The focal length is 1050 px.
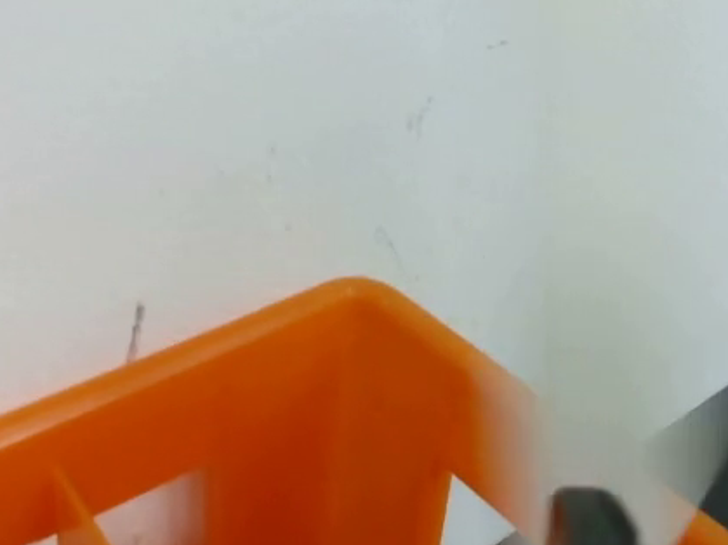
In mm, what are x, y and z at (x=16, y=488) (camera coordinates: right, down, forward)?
(-55, 34, 167)

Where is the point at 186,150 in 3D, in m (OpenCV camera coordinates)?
(-0.029, -0.020, 0.172)

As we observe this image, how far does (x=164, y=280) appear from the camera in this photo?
0.599 ft

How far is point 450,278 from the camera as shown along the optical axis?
0.245 meters

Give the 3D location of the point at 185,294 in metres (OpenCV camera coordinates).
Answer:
(-0.032, 0.004, 0.188)

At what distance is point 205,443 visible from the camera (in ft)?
0.638

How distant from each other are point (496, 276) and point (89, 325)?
0.113 m

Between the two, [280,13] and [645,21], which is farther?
[645,21]

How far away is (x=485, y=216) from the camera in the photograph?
241 millimetres

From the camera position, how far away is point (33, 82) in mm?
148

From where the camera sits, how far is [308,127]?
0.189m

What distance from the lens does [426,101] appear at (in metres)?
0.207

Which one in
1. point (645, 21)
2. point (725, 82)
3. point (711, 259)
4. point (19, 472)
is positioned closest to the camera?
point (19, 472)

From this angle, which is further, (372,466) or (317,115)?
(372,466)

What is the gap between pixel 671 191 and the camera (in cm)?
30.1

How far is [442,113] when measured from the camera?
0.213 m

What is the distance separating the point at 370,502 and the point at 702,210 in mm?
161

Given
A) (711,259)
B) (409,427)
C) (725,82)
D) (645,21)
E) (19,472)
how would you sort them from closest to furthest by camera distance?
1. (19,472)
2. (409,427)
3. (645,21)
4. (725,82)
5. (711,259)

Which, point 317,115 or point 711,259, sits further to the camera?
point 711,259

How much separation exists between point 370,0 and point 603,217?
0.390ft

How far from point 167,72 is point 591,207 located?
0.142 m

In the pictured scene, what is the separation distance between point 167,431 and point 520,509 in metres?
0.066
